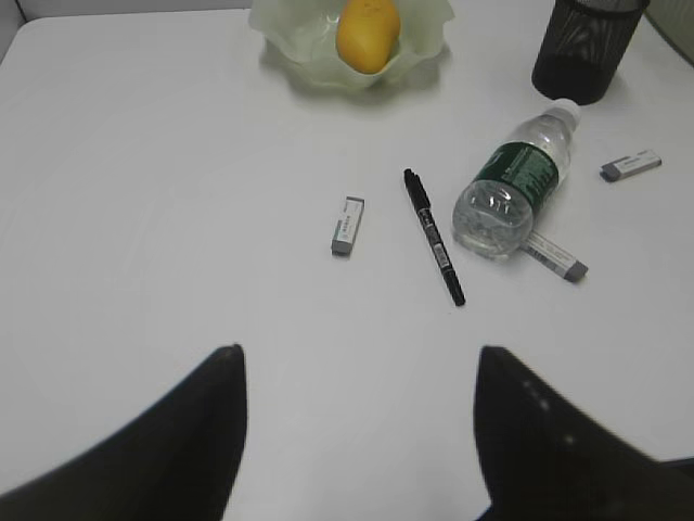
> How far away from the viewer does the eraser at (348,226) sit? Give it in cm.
43.2 centimetres.
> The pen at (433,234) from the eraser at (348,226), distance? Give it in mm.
That's roughly 69 millimetres.
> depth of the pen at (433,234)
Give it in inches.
Maybe 16.9 inches.
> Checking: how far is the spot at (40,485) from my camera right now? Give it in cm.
6.8 centimetres from the camera.
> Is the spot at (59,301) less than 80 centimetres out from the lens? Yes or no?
Yes
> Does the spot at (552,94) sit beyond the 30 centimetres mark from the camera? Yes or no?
Yes
